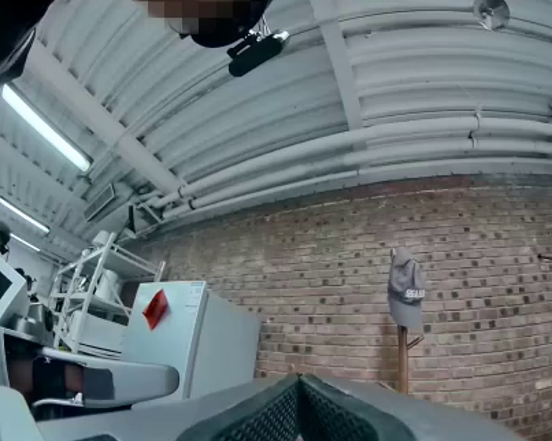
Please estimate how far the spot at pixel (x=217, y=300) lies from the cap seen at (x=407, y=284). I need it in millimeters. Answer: 774 millimeters
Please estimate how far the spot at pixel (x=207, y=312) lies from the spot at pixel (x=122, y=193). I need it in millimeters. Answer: 2350 millimeters
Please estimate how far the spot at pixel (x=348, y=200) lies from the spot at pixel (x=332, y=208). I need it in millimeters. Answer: 143 millimeters
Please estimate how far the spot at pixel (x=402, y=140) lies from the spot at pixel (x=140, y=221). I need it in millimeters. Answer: 2961 millimeters
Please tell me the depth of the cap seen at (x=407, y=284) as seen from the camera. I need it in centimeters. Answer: 58.5 centimeters
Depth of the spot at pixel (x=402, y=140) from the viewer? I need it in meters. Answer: 1.329 meters
